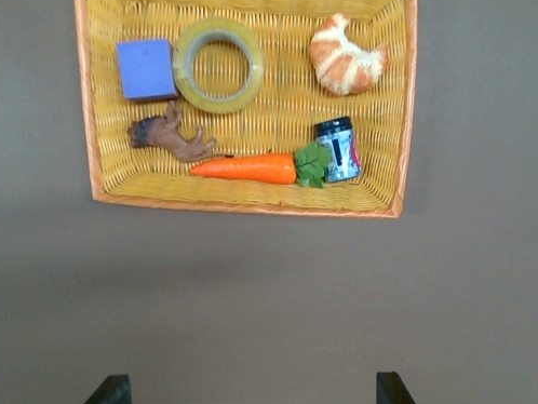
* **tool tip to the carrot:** 16.1 inches
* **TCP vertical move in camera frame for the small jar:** up
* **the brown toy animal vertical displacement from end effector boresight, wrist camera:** up: 5.5 inches
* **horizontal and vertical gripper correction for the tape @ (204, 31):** left: 3.1 inches; up: 9.9 inches
